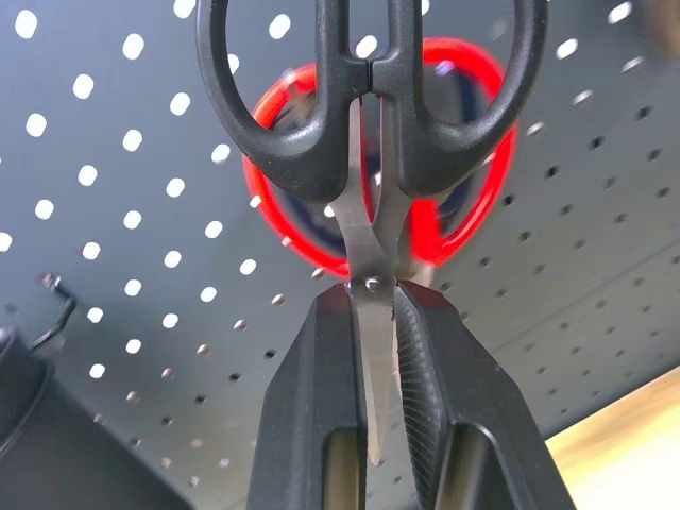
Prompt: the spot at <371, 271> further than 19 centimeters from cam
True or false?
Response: false

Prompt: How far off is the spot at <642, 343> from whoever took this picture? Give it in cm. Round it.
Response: 27 centimeters

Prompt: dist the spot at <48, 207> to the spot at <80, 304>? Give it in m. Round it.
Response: 0.05 meters

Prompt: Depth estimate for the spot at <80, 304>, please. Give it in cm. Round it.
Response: 18 centimeters

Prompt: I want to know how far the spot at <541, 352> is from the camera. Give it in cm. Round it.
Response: 25 centimeters

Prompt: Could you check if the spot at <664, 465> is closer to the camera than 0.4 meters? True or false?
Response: true

